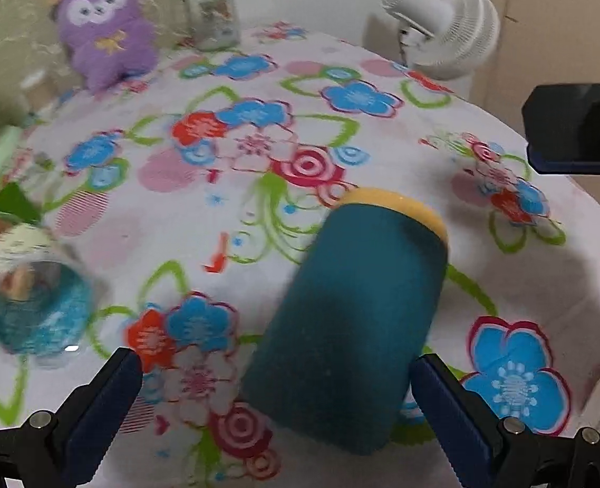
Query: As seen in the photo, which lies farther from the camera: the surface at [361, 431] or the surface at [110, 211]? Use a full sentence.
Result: Comparing how far the surface at [361, 431] and the surface at [110, 211] are from the camera, the farther is the surface at [110, 211].
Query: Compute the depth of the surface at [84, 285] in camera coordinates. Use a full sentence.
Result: The surface at [84, 285] is at a depth of 15.6 cm.
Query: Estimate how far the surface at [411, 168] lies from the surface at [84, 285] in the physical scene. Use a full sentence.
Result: The 3D distance between the surface at [84, 285] and the surface at [411, 168] comes to 24.3 cm.
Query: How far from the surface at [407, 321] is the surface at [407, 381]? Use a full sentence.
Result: The estimated distance from the surface at [407, 321] to the surface at [407, 381] is 2.4 cm.
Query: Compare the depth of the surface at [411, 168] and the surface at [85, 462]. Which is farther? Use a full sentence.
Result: Of the surface at [411, 168] and the surface at [85, 462], the one with the larger depth is the surface at [411, 168].
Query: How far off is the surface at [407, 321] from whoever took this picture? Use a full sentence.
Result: As far as I can tell, the surface at [407, 321] is 11.9 cm from the camera.
